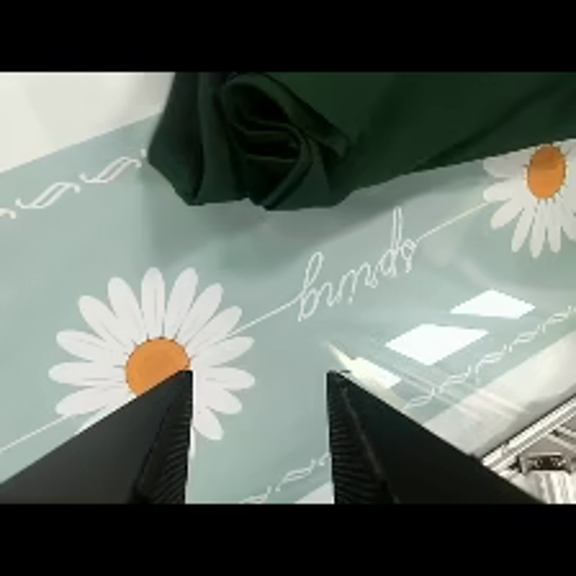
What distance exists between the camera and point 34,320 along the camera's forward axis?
0.325m

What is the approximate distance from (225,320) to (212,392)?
0.045 m

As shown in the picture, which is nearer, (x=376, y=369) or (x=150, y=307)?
(x=150, y=307)

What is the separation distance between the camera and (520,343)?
18.65 inches

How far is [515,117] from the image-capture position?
1.315 ft

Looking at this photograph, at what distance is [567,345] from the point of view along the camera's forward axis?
0.495 metres

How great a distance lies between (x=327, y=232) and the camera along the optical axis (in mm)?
387

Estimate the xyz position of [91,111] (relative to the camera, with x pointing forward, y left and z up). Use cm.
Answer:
(31.7, 9.1, 9.6)

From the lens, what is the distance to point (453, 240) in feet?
1.407

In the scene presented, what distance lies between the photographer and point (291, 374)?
0.395m

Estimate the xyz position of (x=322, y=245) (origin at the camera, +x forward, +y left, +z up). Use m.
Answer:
(0.387, -0.034, 0.033)

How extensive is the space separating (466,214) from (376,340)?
109 millimetres

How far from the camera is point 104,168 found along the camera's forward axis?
1.065ft

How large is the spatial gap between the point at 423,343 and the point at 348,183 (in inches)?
5.56

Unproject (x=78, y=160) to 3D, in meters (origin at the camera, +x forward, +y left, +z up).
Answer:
(0.319, 0.098, 0.071)

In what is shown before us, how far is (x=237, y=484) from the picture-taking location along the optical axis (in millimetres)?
393

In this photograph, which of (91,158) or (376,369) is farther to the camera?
(376,369)

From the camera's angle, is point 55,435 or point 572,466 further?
point 572,466

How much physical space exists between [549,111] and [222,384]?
11.04 inches

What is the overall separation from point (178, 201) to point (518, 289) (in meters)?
0.269

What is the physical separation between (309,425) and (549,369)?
215 millimetres
